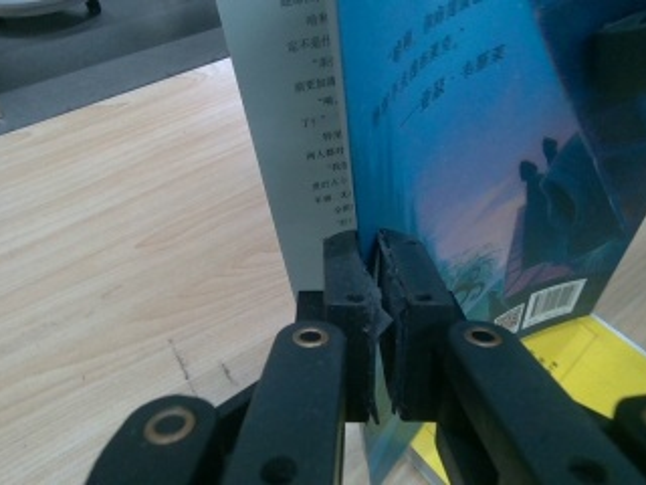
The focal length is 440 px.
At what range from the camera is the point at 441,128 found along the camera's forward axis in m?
0.130

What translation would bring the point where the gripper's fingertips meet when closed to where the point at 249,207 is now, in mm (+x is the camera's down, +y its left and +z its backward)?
(-34, 67, -224)

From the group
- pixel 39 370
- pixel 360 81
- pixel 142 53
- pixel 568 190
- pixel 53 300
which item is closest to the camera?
pixel 360 81

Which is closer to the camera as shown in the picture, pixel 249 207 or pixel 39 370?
pixel 39 370

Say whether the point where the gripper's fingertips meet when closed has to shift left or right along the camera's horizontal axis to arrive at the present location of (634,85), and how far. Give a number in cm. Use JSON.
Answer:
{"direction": "right", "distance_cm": 8.9}

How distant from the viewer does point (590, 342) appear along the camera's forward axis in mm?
271

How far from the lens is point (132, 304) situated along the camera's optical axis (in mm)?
284

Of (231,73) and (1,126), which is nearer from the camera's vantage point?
(231,73)

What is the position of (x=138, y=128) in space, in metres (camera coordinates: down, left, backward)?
(-0.102, 0.165, -0.387)

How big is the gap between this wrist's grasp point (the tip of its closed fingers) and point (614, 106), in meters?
0.120

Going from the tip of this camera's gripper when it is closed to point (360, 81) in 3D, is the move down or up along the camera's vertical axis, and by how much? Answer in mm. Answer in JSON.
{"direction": "up", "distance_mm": 39}

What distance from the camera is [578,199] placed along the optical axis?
191mm

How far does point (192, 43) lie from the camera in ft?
5.196

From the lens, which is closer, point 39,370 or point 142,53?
point 39,370

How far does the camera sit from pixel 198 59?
1.526m

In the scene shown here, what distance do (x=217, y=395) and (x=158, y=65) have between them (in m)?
1.509

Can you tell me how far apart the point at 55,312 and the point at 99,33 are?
1.681m

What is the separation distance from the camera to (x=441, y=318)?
72 mm

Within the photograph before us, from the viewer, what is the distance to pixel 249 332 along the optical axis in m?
0.275

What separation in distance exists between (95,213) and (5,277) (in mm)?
73

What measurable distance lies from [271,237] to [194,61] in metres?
1.415

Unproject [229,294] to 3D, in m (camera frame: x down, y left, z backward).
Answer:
(0.034, 0.062, -0.291)

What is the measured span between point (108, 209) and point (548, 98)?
11.96 inches

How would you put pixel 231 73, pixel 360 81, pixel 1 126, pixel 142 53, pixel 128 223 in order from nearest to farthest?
pixel 360 81, pixel 128 223, pixel 231 73, pixel 1 126, pixel 142 53

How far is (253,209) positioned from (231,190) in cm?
2.7

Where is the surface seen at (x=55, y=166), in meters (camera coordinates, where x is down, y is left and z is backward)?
(-0.062, 0.220, -0.356)

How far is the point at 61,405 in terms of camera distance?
0.804ft
